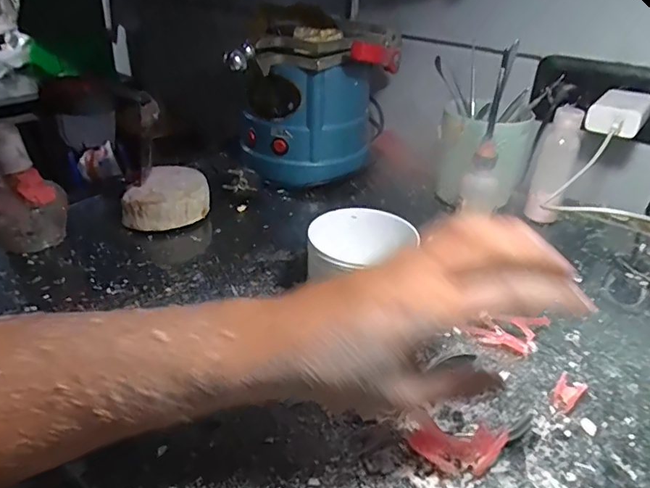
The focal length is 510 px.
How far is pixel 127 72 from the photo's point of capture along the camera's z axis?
1.160m

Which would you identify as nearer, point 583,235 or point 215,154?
point 583,235

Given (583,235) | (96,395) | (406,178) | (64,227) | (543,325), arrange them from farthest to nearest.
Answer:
(406,178) > (583,235) > (64,227) > (543,325) > (96,395)

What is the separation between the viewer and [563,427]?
33.9cm

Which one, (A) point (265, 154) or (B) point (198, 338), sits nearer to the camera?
(B) point (198, 338)

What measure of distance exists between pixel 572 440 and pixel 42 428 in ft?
1.019

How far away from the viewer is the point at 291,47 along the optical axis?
573 millimetres

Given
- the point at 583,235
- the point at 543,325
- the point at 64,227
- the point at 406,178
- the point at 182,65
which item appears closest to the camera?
the point at 543,325

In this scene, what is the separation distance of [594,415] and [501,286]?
0.515ft

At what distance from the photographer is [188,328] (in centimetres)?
26.4

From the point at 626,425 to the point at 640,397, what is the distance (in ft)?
0.114

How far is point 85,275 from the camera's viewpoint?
476 mm

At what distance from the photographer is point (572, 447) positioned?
0.326 m

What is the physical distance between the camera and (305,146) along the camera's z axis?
616 millimetres

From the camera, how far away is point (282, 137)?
0.616m

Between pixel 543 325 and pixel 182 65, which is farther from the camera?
pixel 182 65

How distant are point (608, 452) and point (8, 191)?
527 mm

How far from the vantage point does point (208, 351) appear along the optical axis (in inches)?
10.17

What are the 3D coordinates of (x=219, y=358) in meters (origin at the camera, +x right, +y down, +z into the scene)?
(-0.053, 0.057, 0.254)

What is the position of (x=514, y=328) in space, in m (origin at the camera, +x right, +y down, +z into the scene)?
(0.157, 0.070, 0.424)

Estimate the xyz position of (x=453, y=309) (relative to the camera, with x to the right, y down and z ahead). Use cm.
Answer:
(6.7, 3.4, 26.7)

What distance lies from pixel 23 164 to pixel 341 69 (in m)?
0.343

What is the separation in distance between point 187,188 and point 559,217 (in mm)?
422
